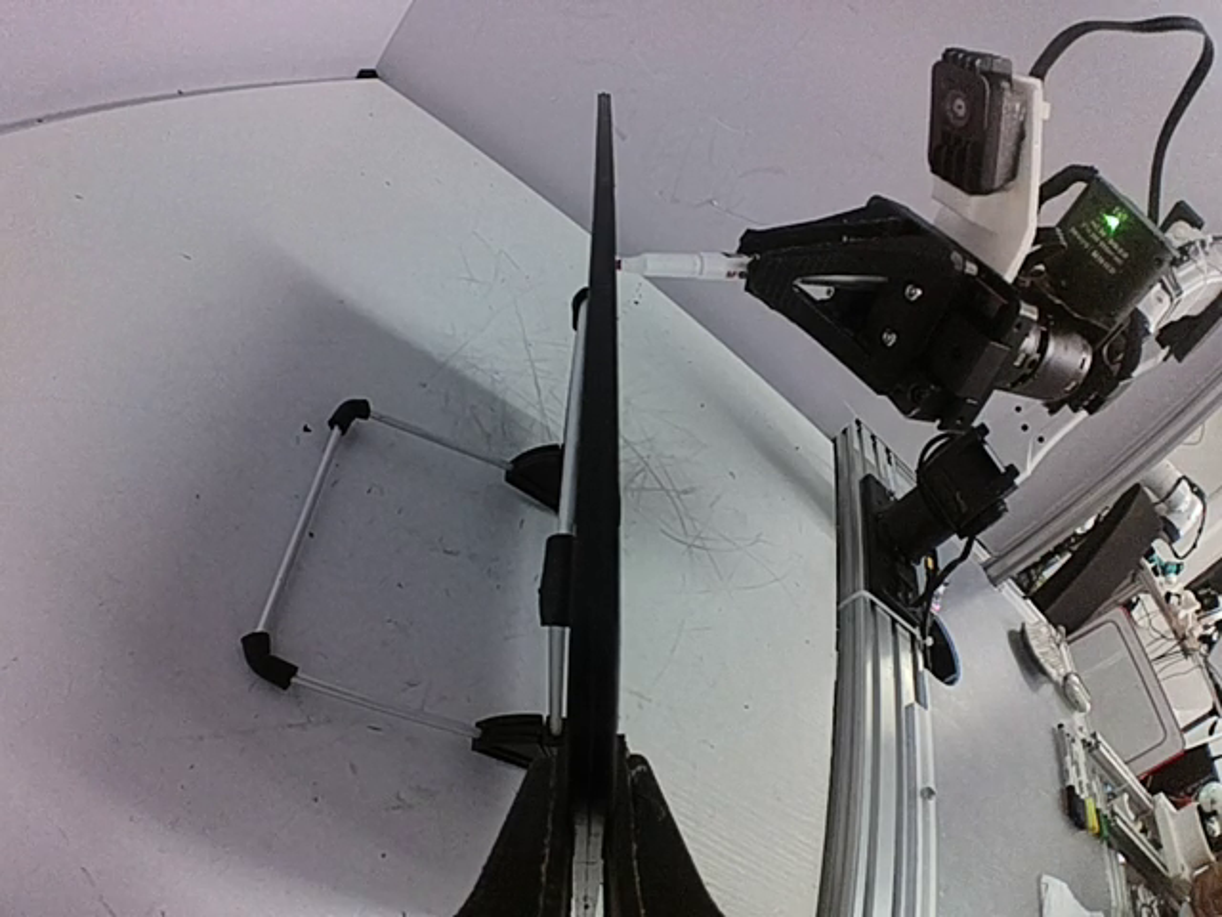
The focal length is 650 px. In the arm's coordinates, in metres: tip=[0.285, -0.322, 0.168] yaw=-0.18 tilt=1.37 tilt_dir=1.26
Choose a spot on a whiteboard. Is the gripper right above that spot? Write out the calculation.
Whiteboard: at (602, 480)
Spot straight below the gripper: (341, 895)
Offset right in the picture ≈ -0.021 m (as if seen from straight overhead; perspective puts the point's pixel right of the landing spot)
Offset up in the picture ≈ 0.026 m
Picture right, in the arm's axes = (cos(yaw), sin(yaw)) = (cos(-0.18), sin(-0.18)) = (0.984, -0.179)
Picture up, in the arm's axes = (-sin(yaw), cos(yaw)) = (0.179, 0.984)
Move = offset right * picture right + offset up * picture up = -0.021 * (0.984, -0.179) + 0.026 * (0.179, 0.984) = (-0.016, 0.029) m
New position = tip + move = (0.285, -0.322) + (-0.016, 0.029) = (0.269, -0.293) m
Length of the move = sqrt((-0.016)^2 + 0.029^2) = 0.033 m
Lined up (within 0.02 m)? 0.033 >= 0.02, so no
